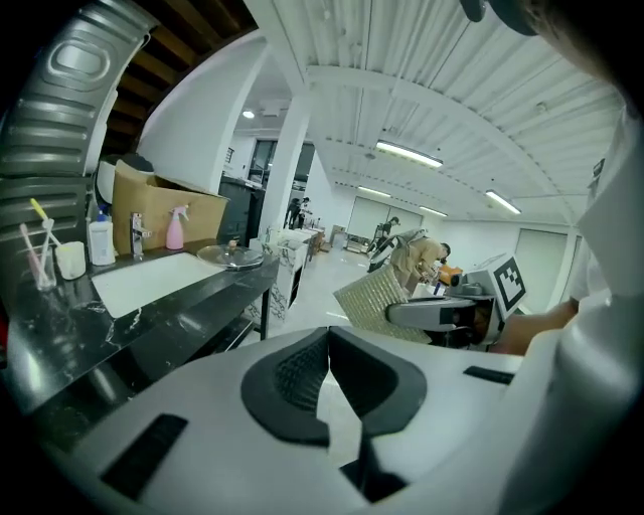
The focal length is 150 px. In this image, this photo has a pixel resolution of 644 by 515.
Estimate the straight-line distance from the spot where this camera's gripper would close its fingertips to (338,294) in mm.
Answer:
96

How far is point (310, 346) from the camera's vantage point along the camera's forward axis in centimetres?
7.5

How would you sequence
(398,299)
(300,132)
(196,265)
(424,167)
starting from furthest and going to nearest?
(424,167)
(300,132)
(196,265)
(398,299)

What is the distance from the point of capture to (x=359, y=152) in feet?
10.43

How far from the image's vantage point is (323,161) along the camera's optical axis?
4.09 metres

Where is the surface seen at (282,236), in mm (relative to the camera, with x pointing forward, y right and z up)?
(1898, -534, 214)

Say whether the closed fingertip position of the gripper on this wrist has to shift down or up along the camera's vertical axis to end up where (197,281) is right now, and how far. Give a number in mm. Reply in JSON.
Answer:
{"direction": "down", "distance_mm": 34}

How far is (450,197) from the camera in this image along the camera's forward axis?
12.115 feet

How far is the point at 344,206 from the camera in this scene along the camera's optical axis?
16.480 ft

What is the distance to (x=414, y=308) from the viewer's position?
0.494 feet

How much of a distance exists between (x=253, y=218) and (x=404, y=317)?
2.17 metres

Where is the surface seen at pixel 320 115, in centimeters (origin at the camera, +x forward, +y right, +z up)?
(212.5, -6.2, 244.0)

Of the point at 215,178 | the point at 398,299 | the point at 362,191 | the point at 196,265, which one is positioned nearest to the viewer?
the point at 398,299

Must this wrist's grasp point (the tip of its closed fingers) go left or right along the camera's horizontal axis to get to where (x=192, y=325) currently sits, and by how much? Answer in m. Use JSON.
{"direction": "left", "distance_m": 0.337}

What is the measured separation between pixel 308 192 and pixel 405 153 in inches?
139.20

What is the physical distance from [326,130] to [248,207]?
7.776 ft

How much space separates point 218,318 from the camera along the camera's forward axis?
0.40m

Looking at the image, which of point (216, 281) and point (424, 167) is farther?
point (424, 167)

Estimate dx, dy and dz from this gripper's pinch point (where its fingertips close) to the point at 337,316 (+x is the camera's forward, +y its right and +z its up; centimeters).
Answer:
(180.3, 17.1, -77.7)

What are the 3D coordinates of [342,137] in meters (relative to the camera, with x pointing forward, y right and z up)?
(2.738, 0.392, 2.459)

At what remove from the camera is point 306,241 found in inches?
97.07

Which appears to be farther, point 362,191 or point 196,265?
point 362,191

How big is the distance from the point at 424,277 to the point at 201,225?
7.746ft

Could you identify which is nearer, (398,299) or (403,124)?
(398,299)

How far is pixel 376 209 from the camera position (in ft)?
16.12

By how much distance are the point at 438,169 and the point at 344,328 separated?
4.15 metres

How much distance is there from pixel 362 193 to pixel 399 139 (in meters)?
2.66
